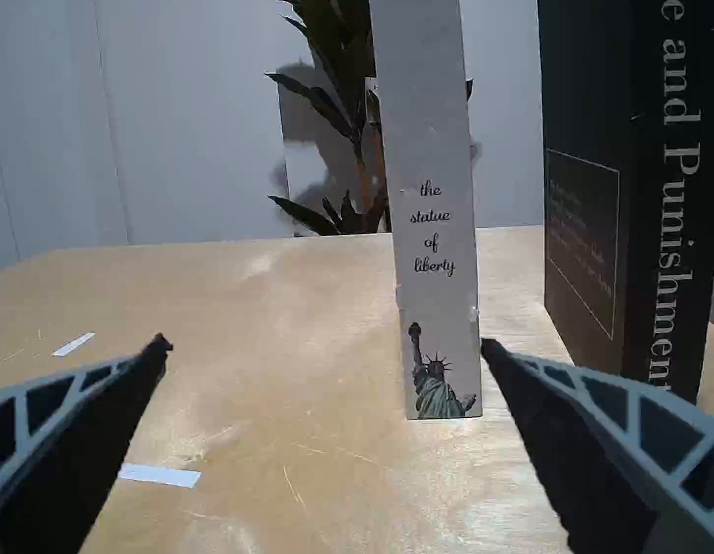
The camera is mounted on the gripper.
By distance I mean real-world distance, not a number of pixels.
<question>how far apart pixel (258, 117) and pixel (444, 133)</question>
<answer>Going straight from pixel (258, 117) to pixel (444, 133) covers 63.7 inches.</answer>
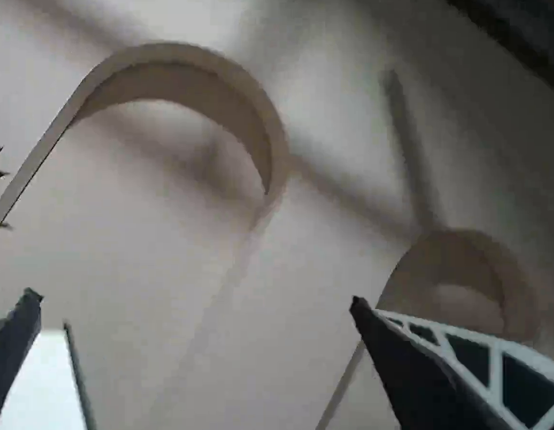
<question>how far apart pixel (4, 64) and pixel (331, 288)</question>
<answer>Going straight from pixel (4, 64) to pixel (331, 288) covers 53.0 inches.</answer>
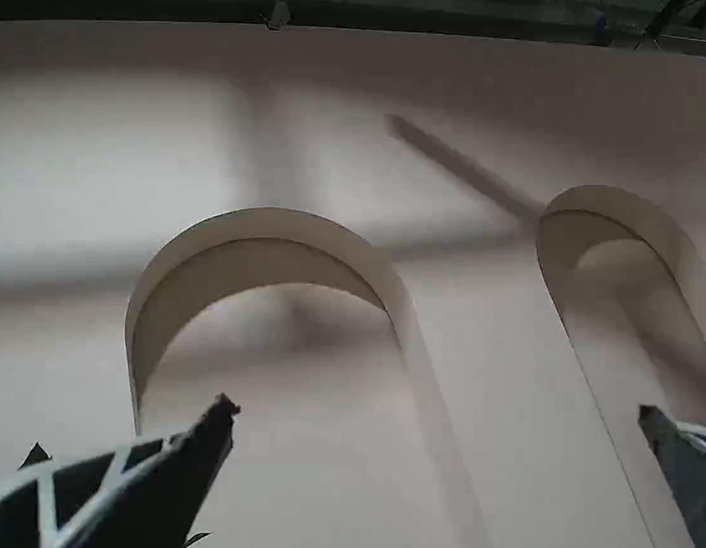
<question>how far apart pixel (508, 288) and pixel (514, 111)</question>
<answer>Going straight from pixel (508, 288) to pixel (514, 111) covers 32.5 inches.</answer>
